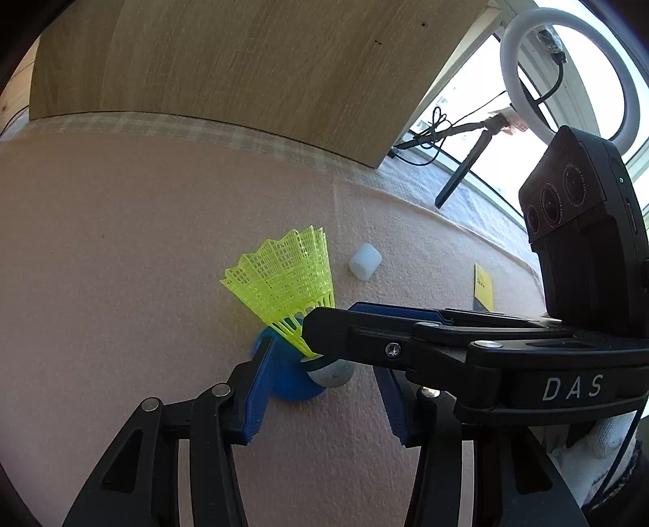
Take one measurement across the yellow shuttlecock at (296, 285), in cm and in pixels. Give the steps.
Real size ≈ 4.6 cm
Endpoints: (263, 321), (327, 252)
Size in the image = sqrt((327 - 263)^2 + (321 - 252)^2) = 94 px
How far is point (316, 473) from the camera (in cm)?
11.7
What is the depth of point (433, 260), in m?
0.264
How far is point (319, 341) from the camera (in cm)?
9.3
